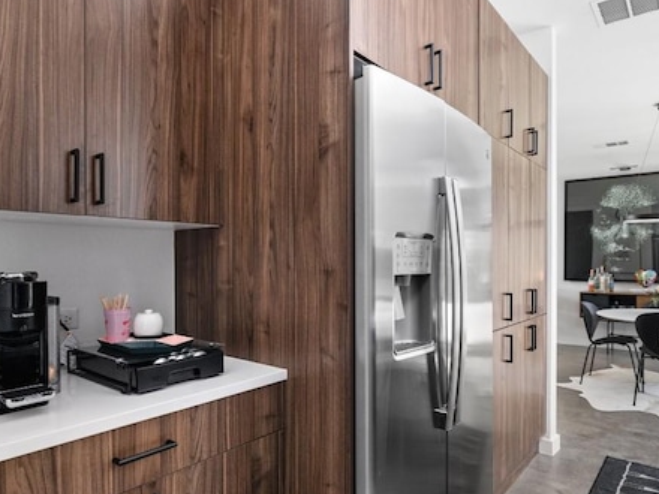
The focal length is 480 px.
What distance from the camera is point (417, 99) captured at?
1.64 m

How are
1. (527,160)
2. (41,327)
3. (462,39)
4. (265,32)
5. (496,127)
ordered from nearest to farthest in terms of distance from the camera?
(41,327), (265,32), (462,39), (496,127), (527,160)

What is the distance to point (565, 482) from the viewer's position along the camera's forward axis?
2823 mm

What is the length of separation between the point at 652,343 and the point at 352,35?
4437 mm

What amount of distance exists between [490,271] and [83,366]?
1.72 m

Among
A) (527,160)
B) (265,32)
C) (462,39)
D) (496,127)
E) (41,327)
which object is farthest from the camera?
(527,160)

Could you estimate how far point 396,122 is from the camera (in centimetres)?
153

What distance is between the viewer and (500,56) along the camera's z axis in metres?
2.58

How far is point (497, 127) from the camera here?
8.43 ft

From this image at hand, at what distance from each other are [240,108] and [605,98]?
14.3 ft

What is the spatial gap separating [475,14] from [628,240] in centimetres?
655

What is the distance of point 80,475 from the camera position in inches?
44.8

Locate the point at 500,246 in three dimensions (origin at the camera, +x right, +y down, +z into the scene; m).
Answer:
(0.93, 0.00, 2.60)

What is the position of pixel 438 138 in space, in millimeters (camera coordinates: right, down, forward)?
(389, -387, 1730)

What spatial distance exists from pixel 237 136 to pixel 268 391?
899mm

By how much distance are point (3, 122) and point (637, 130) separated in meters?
6.61

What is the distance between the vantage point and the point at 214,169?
1.82 m

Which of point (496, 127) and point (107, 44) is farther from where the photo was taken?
point (496, 127)

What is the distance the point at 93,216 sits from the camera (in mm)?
1503

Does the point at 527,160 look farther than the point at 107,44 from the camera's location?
Yes

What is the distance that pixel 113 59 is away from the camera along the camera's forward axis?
1.53 m

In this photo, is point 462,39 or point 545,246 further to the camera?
point 545,246

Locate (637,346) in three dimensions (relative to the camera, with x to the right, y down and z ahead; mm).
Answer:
(3364, 1090, 5217)
